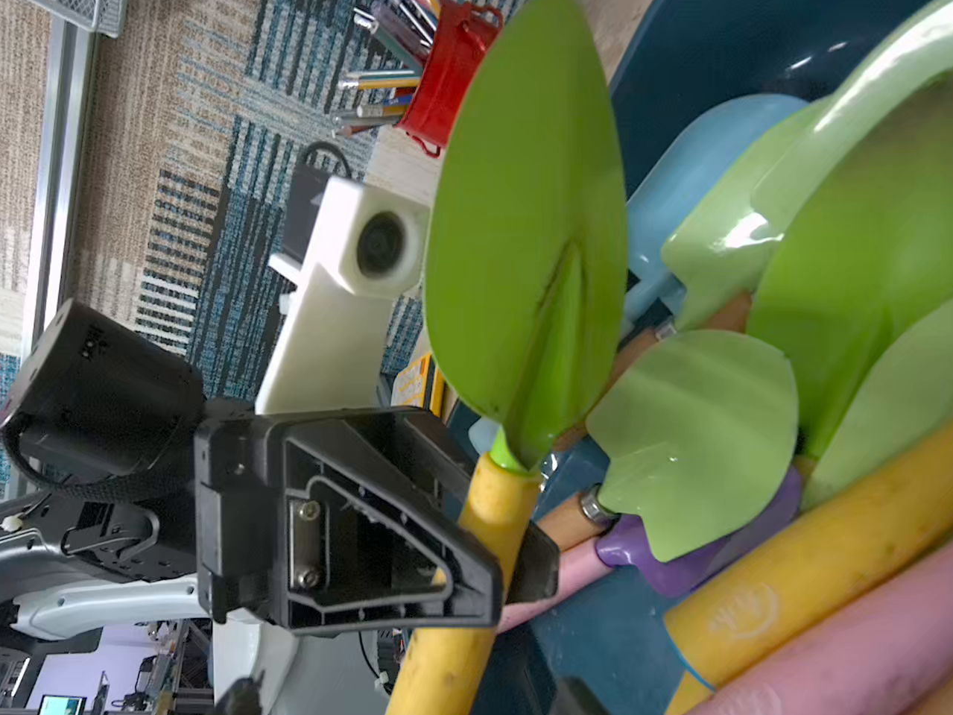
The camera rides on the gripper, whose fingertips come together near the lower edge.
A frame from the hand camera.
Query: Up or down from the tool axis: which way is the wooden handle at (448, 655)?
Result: down
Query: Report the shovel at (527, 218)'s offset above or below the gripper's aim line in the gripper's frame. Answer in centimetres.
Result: up by 7.4
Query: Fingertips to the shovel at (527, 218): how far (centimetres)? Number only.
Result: 10.2
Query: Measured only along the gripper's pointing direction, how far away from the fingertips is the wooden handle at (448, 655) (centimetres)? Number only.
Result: 4.0
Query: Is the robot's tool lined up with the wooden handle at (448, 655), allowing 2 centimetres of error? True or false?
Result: False.
